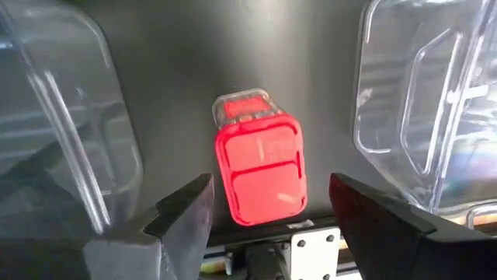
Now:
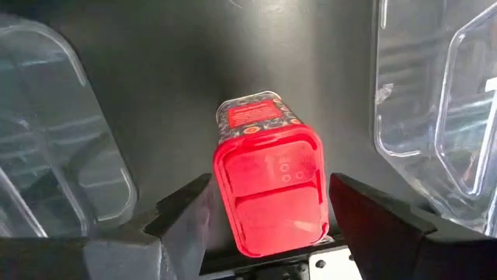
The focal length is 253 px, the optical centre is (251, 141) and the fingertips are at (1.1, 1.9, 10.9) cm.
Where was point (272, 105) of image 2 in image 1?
[262, 100]
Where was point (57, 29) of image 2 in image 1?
[92, 17]
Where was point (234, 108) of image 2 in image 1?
[230, 101]
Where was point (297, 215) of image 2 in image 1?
[281, 188]
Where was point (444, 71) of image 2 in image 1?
[409, 82]
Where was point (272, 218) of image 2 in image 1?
[261, 190]
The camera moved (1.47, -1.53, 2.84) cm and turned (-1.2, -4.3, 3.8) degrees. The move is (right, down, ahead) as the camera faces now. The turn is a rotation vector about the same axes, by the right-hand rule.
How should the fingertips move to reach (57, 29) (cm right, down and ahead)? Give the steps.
Match in image 1: (92, 17)
Lens distortion: small
Corrected for the turn = (92, 17) rotated by (1.2, 4.3, -3.8) degrees = (108, 26)
Shift in x = 108 − 57 = 51 px
Pixels from centre = 108 − 251 = -143 px
Depth = (focal length × move right − pixels from centre × move ahead) ÷ shift = (253 × 1.47 − (-143) × 2.84) ÷ 51 = (371.91 − (-406.12)) ÷ 51 = 778.03 ÷ 51 = 15.3 cm
Right of the camera ≈ -11.9 cm
Down from the camera ≈ -6.8 cm
Offset = (right, down, depth) − fingertips = (-11.9, -6.8, 15.3) − (1.1, 1.9, 10.9) = (-13.0, -8.7, 4.4) cm
Would closing now pinch that exact spot? no
